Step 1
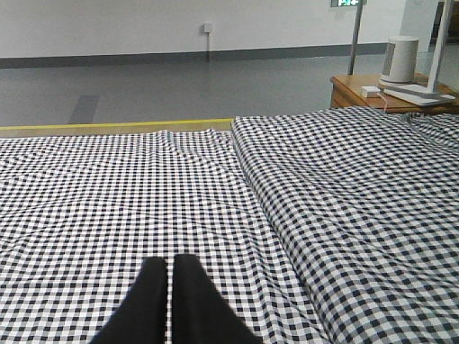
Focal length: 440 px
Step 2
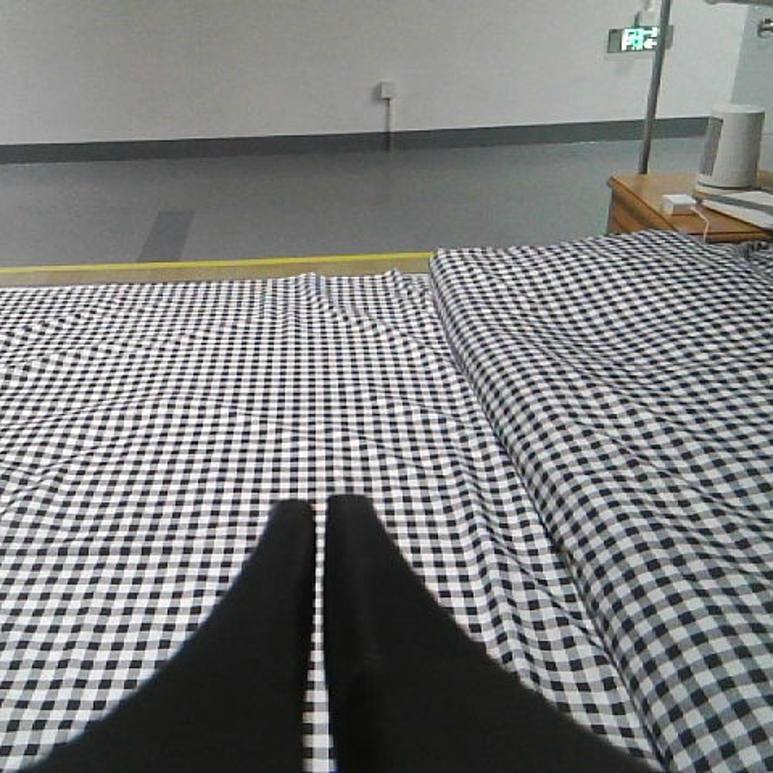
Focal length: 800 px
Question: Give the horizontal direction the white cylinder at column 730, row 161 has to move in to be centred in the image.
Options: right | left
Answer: left

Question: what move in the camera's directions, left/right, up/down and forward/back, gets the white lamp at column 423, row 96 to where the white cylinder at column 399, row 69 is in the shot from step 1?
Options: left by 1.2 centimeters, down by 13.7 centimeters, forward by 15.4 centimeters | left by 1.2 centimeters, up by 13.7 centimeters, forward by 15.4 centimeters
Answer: left by 1.2 centimeters, up by 13.7 centimeters, forward by 15.4 centimeters

